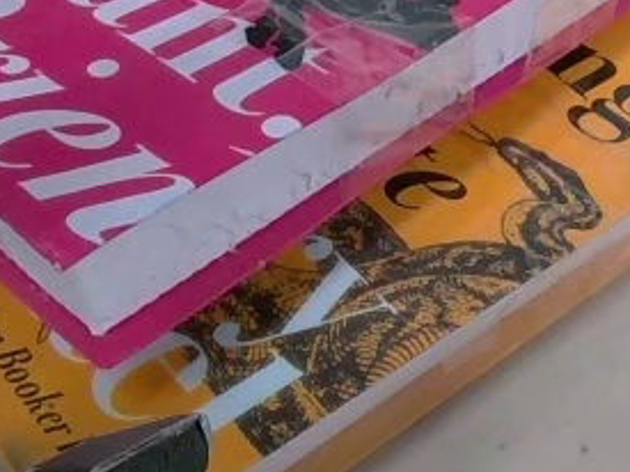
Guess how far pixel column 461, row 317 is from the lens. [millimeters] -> around 204 millimeters
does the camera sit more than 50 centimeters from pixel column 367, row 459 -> no
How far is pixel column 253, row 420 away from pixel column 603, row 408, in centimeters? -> around 9.7 centimeters
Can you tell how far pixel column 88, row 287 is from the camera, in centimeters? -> around 16.8 centimeters
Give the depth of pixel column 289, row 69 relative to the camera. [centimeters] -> around 20.2 centimeters
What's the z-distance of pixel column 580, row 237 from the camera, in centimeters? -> around 22.3 centimeters
